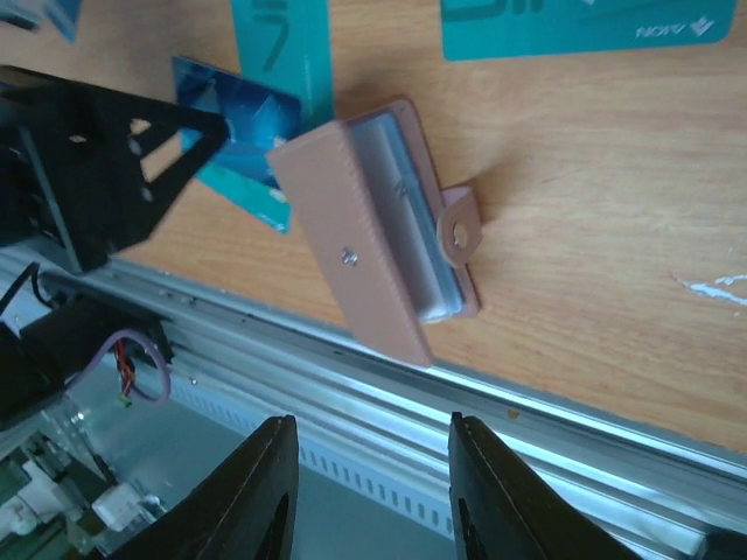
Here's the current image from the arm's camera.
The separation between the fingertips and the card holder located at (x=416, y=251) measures 11.8cm.
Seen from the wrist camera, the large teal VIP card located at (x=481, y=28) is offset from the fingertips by 3.7cm right.
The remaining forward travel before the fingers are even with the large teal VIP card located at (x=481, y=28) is 10.8cm.
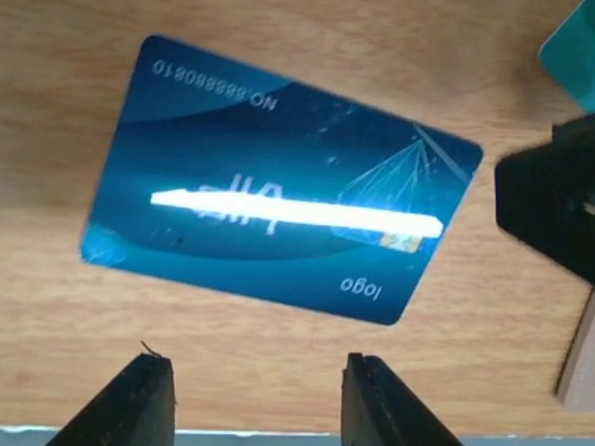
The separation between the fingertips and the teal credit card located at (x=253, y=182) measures 5.0cm.
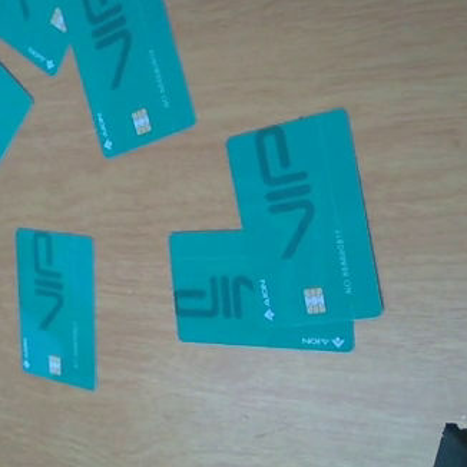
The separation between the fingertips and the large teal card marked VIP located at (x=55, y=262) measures 22.5cm.
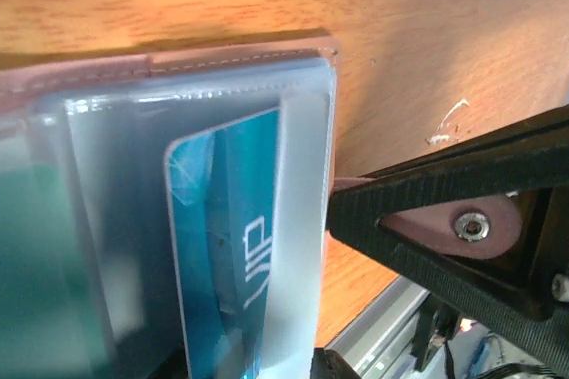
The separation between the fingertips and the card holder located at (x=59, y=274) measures 5.1cm.
